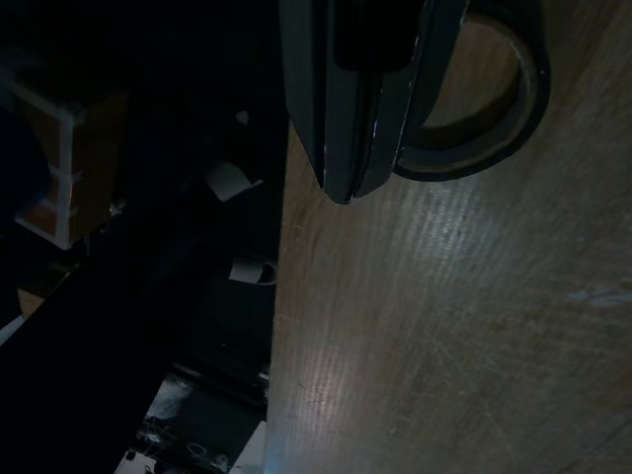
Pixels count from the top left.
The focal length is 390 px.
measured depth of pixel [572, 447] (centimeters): 19.3
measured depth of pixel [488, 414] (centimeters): 19.4
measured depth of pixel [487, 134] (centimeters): 11.5
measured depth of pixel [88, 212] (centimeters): 93.4
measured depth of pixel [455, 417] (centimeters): 20.3
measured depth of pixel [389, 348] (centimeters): 18.5
